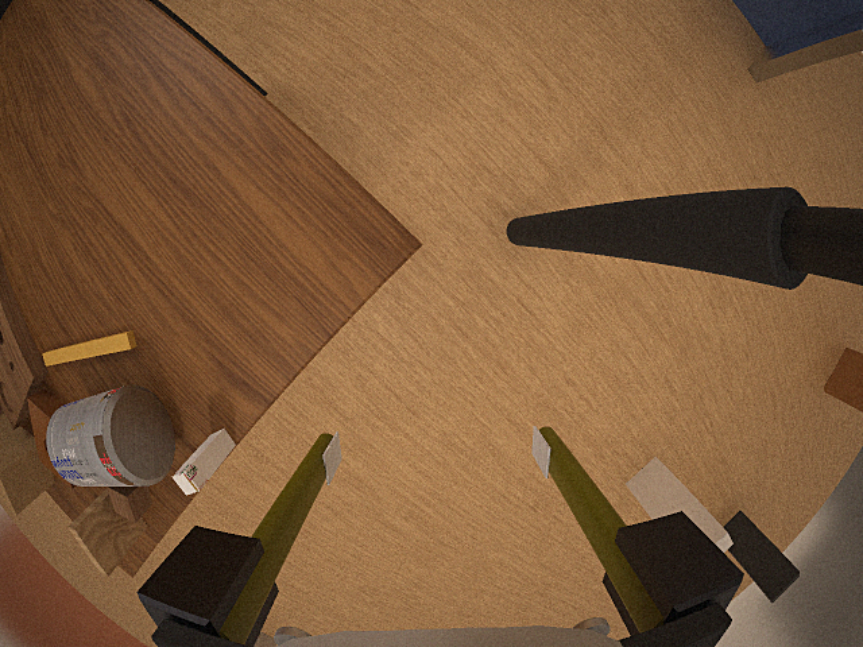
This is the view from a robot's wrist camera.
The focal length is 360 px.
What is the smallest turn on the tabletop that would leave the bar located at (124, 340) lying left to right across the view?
8°
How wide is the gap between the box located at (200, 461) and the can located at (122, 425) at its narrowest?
3.2 centimetres
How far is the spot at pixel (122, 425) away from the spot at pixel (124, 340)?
6.9 centimetres
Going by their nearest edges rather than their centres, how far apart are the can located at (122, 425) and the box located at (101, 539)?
3.1 centimetres
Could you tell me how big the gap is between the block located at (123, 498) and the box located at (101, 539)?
0.7 centimetres
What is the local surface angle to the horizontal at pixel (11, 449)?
90°
